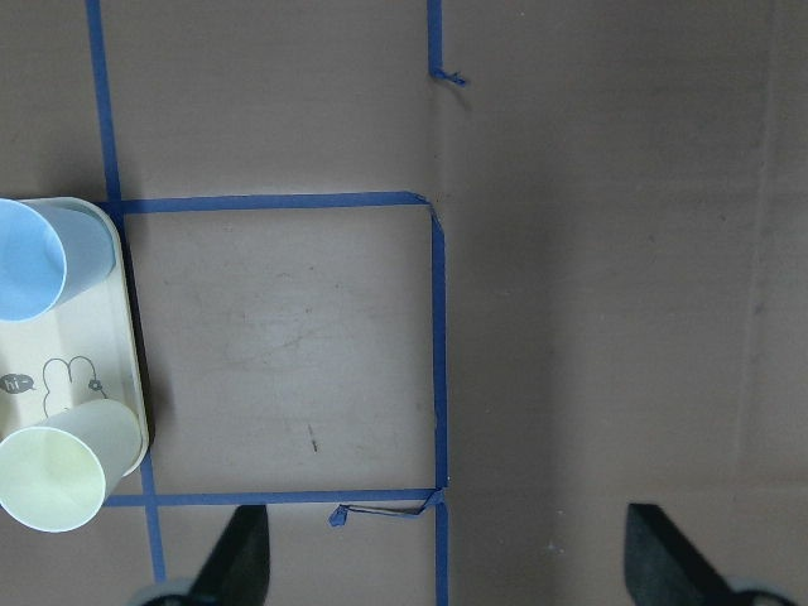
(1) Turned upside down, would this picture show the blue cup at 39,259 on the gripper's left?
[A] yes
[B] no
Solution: B
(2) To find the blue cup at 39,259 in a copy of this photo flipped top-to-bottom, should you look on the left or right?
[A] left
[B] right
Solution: A
